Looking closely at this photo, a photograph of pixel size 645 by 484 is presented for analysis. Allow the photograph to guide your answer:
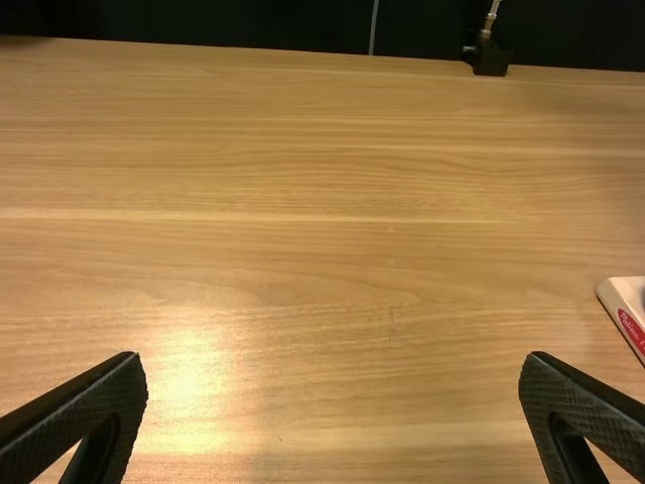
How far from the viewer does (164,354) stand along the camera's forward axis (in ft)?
0.721

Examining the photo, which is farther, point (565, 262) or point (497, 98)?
point (497, 98)

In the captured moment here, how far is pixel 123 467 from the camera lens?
2.85 inches

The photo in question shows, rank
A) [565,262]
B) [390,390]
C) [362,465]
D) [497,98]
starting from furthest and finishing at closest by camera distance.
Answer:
[497,98] → [565,262] → [390,390] → [362,465]

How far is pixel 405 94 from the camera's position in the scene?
1.584ft

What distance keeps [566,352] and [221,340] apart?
20.9 cm

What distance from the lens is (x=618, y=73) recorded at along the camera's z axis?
0.593 m

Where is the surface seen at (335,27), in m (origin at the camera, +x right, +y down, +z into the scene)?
(0.013, -0.294, 0.542)

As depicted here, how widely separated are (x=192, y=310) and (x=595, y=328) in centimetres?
25.8

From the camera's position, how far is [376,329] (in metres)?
0.242

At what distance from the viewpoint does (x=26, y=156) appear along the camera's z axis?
338 mm

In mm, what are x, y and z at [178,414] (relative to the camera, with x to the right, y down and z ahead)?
(-74, 88, 197)

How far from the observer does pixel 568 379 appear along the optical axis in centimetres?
7.0

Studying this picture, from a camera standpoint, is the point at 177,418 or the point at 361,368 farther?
the point at 361,368

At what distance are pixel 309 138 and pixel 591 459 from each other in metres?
0.362

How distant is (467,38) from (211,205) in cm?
46.8

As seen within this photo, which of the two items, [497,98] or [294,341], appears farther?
[497,98]

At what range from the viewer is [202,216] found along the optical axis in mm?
302

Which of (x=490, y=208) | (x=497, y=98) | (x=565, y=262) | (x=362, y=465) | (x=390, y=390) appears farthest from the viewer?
(x=497, y=98)

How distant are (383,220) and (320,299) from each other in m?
0.094

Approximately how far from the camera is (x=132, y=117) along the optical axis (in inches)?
15.65

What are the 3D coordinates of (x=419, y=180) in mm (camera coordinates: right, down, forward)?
(85, -53, 356)

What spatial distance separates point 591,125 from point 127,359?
0.547 metres
